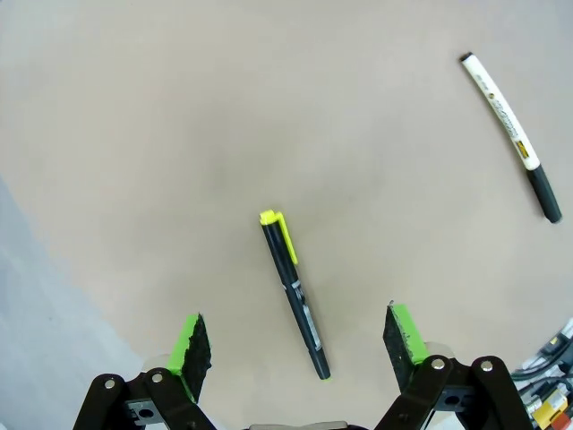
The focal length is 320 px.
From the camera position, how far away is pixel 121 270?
210mm

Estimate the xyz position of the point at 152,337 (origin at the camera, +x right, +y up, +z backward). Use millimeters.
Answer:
(-102, -92, -224)

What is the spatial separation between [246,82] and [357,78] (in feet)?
0.213

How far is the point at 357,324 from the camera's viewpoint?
21.7cm

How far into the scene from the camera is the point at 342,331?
218mm

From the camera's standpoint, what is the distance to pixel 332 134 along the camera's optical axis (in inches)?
7.23

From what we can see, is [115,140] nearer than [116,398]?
No

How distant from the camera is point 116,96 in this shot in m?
0.179

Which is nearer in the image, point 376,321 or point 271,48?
point 271,48

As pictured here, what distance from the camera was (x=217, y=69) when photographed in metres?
0.175

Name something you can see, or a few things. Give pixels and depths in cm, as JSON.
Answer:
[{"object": "thin black pen", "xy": [295, 290], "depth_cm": 19.9}]

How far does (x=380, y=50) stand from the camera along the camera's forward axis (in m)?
0.170

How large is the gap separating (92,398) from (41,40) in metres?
0.241

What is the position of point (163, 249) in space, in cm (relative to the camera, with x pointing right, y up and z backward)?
(-8.0, -2.1, -20.5)

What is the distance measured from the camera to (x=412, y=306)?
213 millimetres

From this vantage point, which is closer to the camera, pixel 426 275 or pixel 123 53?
pixel 123 53

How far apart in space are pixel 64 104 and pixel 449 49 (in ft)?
0.850

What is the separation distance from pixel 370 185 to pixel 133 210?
15.2cm
